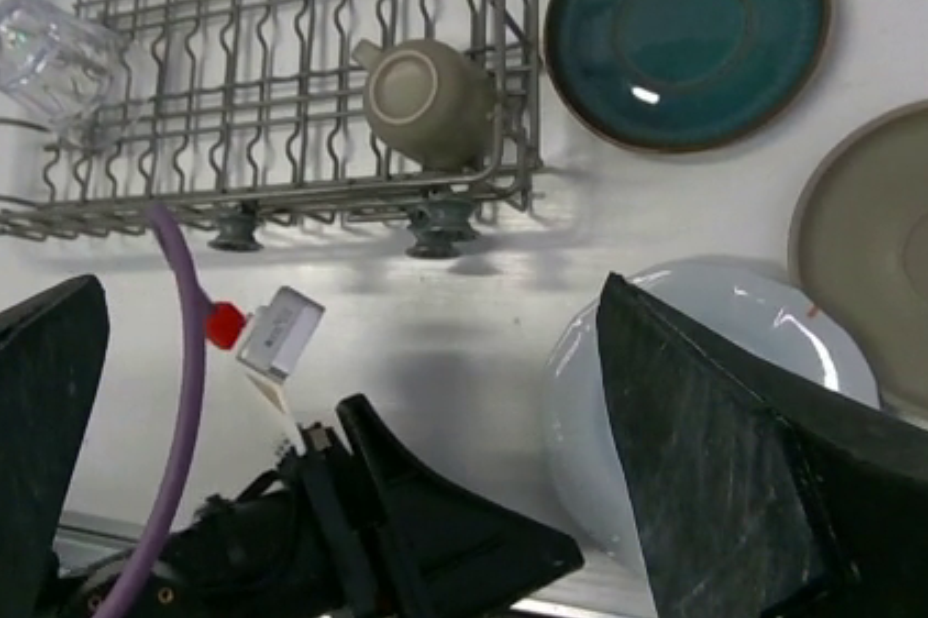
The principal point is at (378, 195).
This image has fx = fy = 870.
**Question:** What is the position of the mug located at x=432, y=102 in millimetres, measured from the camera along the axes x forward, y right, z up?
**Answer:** (440, 27, 47)

